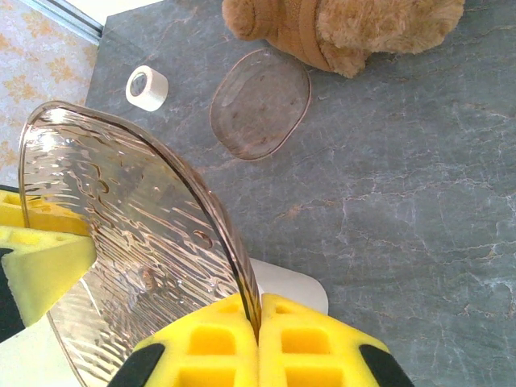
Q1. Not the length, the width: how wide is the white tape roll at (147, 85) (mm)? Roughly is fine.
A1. 73

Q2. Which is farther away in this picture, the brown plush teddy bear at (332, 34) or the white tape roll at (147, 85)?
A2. white tape roll

